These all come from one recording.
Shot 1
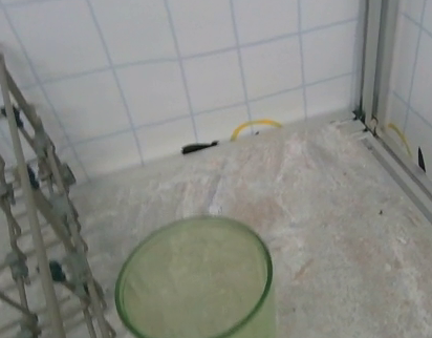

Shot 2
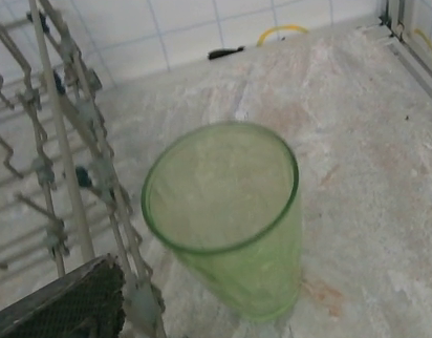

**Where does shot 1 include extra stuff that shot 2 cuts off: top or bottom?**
top

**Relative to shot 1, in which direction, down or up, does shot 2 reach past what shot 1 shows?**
down

